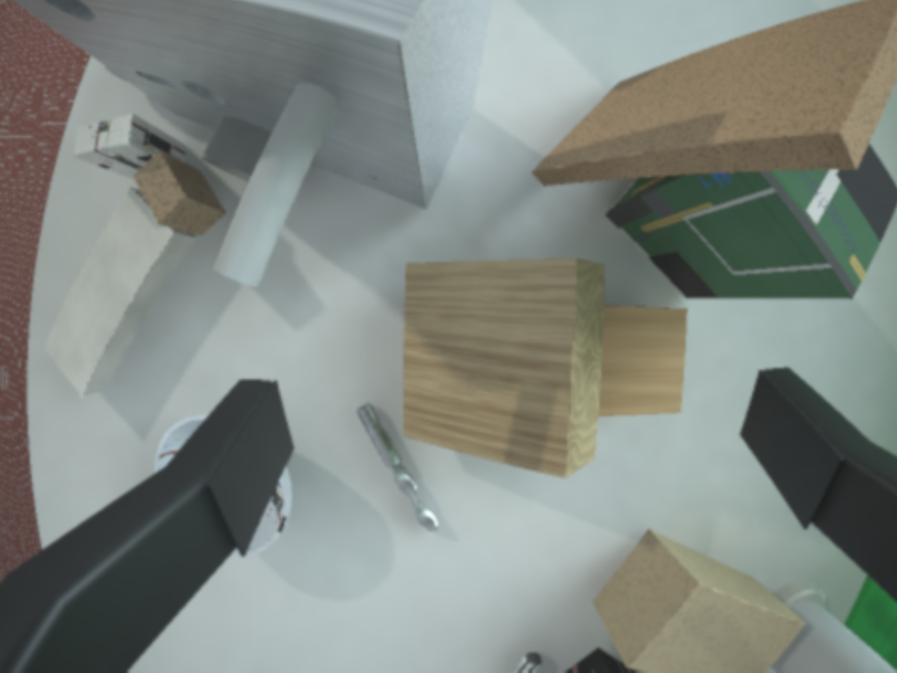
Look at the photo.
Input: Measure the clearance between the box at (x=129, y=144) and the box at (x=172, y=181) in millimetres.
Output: 9
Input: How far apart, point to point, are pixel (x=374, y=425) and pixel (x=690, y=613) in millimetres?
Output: 219
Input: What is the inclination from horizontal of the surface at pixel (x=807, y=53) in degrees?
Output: 75
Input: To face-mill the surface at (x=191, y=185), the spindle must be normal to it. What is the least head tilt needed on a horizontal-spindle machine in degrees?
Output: 1
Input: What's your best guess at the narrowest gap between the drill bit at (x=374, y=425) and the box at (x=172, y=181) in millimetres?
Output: 147
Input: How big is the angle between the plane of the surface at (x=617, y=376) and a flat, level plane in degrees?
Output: 0
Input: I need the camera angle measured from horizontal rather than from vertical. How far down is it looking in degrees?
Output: 85
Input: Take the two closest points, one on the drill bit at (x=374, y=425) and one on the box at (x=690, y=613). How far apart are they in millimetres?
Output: 130
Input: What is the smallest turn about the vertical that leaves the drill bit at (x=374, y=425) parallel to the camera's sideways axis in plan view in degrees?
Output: 64
